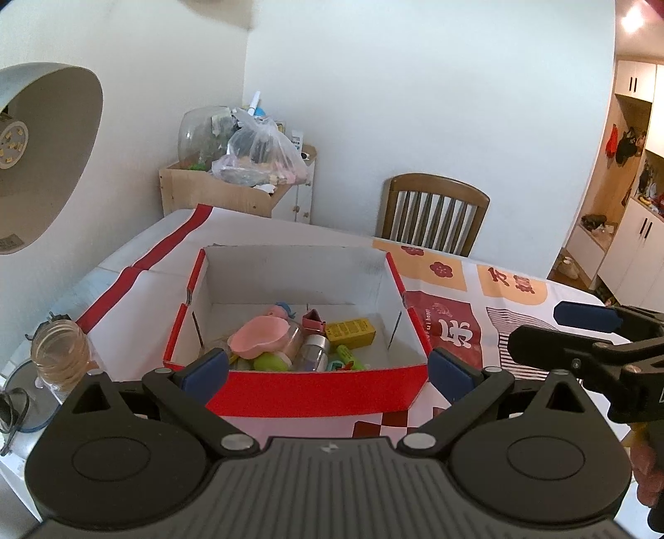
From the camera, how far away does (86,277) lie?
49.1cm

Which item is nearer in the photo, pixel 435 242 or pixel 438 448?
pixel 438 448

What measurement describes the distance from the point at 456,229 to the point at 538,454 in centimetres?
136.8

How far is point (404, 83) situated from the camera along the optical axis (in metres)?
1.010

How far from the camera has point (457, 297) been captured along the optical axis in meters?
0.578

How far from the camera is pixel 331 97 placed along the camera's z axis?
1.090 metres

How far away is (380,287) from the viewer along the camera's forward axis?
491 mm

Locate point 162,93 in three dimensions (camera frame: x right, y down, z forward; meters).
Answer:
(-0.450, -0.493, 0.641)

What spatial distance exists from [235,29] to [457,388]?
1.289m

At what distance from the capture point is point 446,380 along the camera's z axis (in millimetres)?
118

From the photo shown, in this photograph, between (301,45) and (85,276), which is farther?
(301,45)

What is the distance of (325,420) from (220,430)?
0.312 metres

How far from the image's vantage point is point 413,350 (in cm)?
34.9

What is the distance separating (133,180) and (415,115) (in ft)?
3.327

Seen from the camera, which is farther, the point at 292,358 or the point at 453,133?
the point at 453,133

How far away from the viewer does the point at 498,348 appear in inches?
18.14

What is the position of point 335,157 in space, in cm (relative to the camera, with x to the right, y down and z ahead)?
(2.5, -49.5, 123.2)

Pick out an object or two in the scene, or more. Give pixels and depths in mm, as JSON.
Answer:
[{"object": "printed cloth", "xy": [511, 286], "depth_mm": 625}, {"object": "pink bowl", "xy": [259, 338], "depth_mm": 364}, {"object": "table", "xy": [448, 270], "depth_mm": 649}]
